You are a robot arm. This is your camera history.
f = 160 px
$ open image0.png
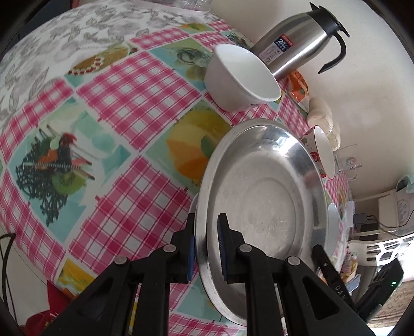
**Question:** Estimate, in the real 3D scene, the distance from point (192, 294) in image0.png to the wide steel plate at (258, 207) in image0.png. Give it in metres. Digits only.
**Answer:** 0.124

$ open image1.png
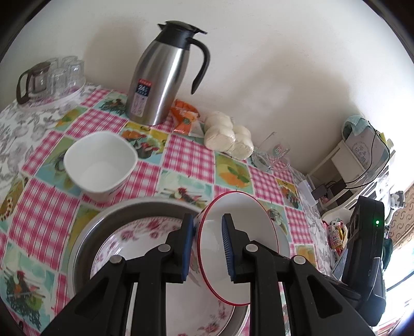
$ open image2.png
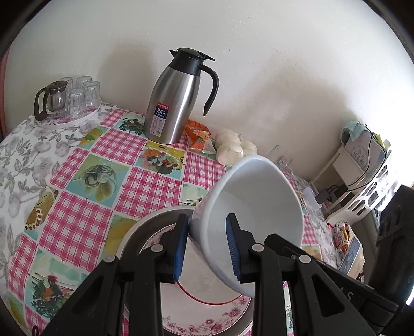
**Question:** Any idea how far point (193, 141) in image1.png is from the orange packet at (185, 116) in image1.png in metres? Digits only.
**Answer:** 0.072

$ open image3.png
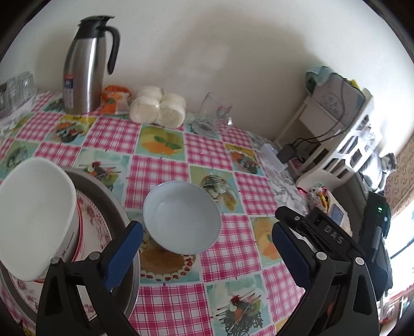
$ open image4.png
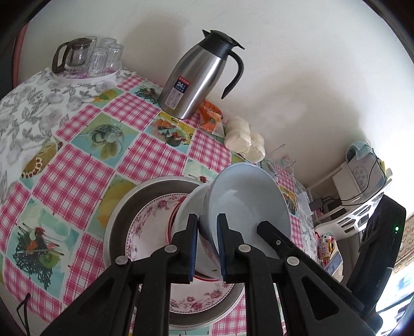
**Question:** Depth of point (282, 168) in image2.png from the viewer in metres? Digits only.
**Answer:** 0.517

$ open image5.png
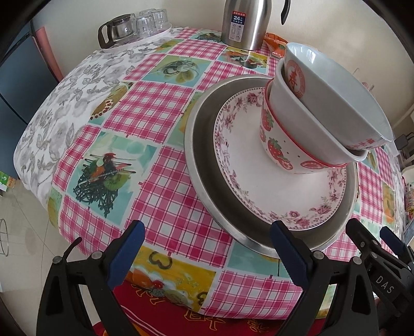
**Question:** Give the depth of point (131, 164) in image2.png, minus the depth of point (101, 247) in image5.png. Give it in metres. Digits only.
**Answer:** 0.188

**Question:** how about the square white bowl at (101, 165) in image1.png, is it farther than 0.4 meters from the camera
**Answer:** no

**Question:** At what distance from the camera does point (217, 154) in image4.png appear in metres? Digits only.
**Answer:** 0.442

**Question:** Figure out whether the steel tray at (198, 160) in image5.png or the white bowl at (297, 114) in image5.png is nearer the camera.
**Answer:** white bowl

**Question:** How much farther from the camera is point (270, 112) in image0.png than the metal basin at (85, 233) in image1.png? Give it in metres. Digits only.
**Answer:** 0.150

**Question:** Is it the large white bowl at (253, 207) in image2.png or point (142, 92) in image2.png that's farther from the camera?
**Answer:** point (142, 92) in image2.png

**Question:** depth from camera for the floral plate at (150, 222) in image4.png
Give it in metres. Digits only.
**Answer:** 0.210

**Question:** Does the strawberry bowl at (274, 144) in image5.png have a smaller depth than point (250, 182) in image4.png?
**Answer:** yes

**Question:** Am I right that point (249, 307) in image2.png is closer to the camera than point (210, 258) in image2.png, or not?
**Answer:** no

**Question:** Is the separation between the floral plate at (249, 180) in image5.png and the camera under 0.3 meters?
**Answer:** yes

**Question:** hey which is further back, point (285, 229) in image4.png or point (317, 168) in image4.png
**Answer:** point (317, 168) in image4.png

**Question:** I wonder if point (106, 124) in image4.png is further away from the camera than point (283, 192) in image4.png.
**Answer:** no

